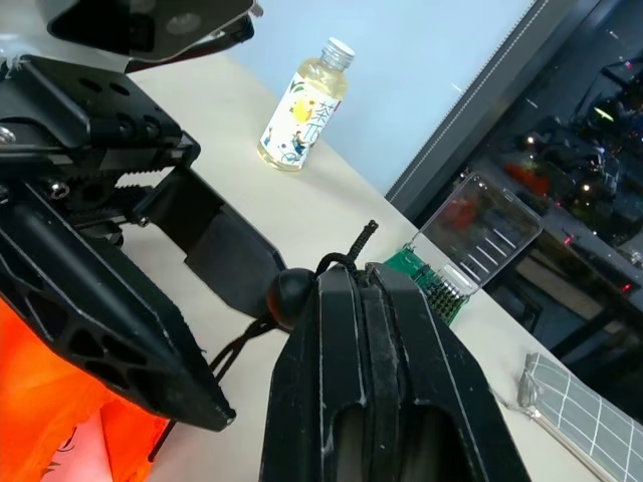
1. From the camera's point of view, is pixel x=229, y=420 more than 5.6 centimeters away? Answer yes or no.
Yes.
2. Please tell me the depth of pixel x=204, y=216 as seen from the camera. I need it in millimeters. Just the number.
154
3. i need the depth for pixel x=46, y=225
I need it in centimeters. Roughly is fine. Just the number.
9
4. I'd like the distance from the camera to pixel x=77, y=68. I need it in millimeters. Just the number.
115
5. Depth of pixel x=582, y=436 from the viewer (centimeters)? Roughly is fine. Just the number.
42
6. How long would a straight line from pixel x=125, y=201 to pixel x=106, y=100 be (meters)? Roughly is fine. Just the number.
0.04
